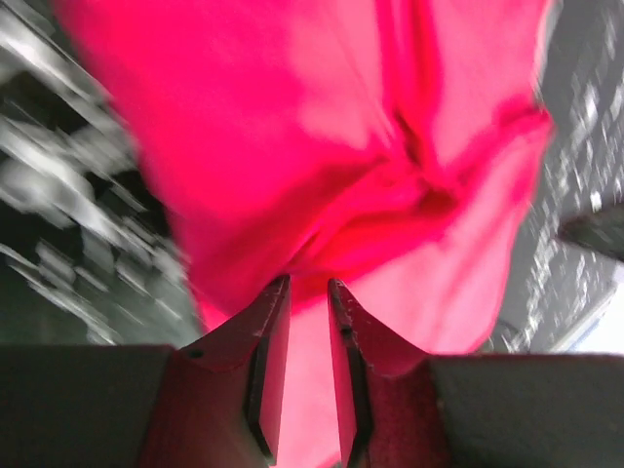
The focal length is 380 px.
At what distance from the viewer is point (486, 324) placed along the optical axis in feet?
0.98

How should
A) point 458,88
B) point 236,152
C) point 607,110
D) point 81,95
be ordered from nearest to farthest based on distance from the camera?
point 81,95 < point 236,152 < point 458,88 < point 607,110

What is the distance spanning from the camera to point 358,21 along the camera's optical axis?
0.449 feet

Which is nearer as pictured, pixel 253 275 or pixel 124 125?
pixel 124 125

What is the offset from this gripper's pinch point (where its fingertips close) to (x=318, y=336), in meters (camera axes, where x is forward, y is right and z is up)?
(0.035, 0.004, -0.029)

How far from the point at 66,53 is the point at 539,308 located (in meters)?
0.48

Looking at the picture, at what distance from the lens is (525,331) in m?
0.43

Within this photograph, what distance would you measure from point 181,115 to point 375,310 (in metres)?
0.14

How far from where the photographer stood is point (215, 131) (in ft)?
0.40

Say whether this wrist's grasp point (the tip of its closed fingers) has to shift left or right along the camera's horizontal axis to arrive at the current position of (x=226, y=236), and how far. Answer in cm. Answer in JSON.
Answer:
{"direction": "left", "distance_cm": 2.9}

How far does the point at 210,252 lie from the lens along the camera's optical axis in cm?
13.7

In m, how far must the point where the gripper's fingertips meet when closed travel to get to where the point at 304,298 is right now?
0.02

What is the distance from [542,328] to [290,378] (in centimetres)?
41.8

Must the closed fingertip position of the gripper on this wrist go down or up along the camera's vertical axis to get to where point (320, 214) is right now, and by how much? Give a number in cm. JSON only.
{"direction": "up", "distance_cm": 2.9}

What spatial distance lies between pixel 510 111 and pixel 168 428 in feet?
0.75

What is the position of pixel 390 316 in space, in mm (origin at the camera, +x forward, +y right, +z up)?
(214, 43, -44)

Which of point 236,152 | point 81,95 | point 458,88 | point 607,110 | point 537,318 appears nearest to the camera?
point 81,95

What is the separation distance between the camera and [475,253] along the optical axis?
0.24m

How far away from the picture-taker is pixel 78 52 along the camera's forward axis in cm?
9.9

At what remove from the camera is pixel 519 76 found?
0.20 meters

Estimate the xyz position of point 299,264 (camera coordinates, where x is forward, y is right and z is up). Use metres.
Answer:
(0.158, -0.006, -0.011)

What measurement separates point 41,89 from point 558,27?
0.26 m

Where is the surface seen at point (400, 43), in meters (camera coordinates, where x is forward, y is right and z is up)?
(0.150, 0.035, 0.077)

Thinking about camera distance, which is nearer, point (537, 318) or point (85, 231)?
point (85, 231)

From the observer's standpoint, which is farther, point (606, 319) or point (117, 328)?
point (606, 319)

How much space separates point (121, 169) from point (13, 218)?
0.03 m

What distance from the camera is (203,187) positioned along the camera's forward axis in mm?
126
